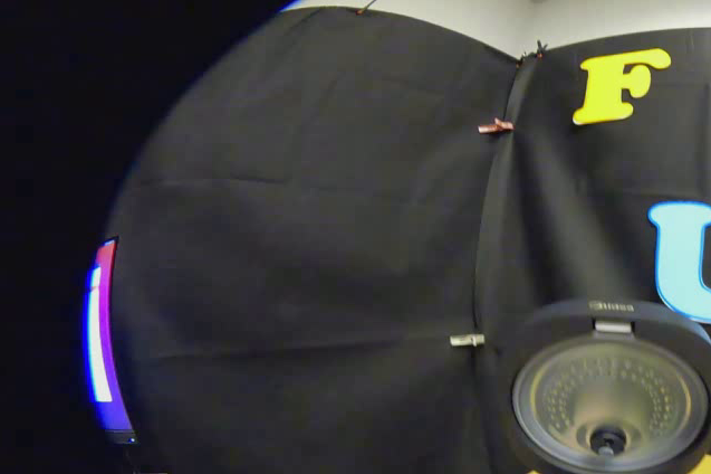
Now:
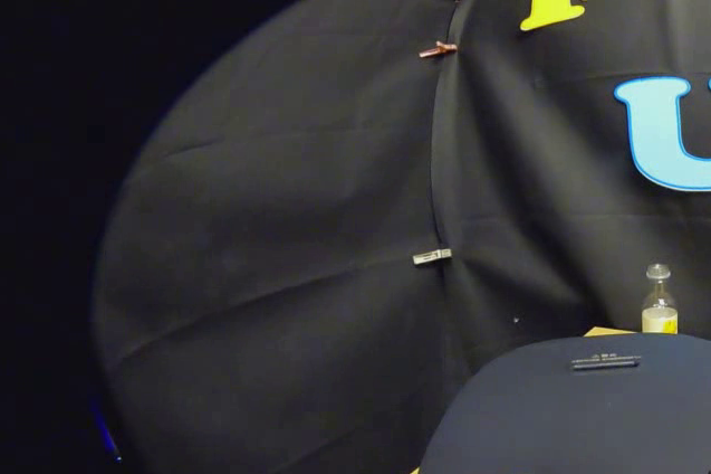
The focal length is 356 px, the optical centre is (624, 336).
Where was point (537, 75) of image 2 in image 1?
[582, 177]
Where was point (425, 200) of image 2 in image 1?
[468, 286]
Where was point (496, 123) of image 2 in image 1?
[541, 224]
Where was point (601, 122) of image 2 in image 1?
[633, 240]
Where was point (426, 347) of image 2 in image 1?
[449, 416]
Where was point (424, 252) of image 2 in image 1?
[460, 334]
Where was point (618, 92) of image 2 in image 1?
[652, 213]
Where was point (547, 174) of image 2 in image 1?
[580, 285]
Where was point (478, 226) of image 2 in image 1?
[511, 319]
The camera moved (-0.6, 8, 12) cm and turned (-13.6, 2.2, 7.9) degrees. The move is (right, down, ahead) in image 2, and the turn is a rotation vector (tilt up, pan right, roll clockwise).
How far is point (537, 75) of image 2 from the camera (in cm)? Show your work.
Match in image 1: (582, 177)
Lens distortion: too large to triangulate
Estimated depth ≈ 63.8 cm
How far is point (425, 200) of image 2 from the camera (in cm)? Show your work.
Match in image 1: (468, 286)
Lens distortion: too large to triangulate
Estimated depth ≈ 75.3 cm
